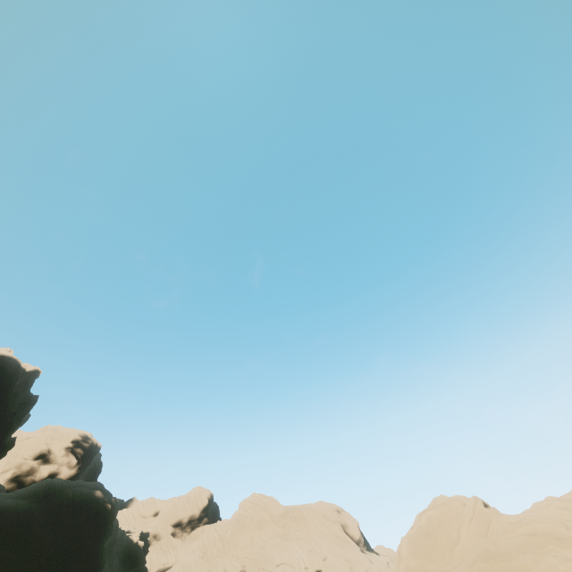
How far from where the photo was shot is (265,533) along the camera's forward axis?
2859 inches

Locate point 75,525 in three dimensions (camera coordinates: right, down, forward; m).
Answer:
(-22.65, 25.73, 30.78)

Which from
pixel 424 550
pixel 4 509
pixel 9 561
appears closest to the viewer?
pixel 424 550

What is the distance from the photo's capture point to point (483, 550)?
14.7 metres

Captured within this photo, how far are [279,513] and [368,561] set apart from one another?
26577 mm

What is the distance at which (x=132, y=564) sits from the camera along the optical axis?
4525 cm

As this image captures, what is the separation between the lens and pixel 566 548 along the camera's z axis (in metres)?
13.1

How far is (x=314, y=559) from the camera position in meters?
61.5

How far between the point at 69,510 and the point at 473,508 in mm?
40798

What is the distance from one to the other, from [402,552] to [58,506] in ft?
122

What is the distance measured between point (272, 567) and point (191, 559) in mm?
21103

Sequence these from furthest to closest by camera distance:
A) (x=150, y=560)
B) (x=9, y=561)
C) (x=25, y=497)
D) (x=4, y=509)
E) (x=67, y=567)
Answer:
(x=150, y=560)
(x=25, y=497)
(x=4, y=509)
(x=67, y=567)
(x=9, y=561)

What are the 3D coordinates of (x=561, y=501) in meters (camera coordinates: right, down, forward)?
(18.51, 14.49, 19.20)

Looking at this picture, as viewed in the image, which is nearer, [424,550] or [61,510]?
[424,550]

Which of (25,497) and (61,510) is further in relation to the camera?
(25,497)

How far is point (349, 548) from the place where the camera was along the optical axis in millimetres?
62375

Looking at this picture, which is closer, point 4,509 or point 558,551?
point 558,551

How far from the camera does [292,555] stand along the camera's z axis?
6256 cm

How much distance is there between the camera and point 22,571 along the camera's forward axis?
2550 cm

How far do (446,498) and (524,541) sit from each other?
7.79m

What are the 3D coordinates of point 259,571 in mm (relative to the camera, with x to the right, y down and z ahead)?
(-5767, 62465, 62562)

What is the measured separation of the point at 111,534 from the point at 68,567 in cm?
740

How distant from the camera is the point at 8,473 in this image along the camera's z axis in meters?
79.0
